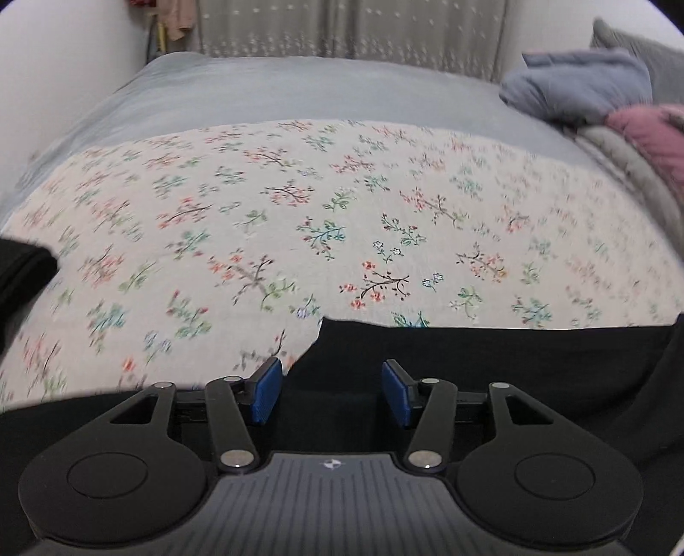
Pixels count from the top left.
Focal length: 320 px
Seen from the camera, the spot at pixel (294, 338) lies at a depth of 22.1cm.
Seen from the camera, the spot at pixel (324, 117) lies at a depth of 47.9cm.
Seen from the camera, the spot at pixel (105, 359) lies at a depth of 19.5cm.
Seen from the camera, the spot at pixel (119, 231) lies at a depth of 27.8cm.
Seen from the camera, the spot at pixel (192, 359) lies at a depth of 20.4cm.
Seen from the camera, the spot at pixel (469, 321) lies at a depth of 23.3cm.
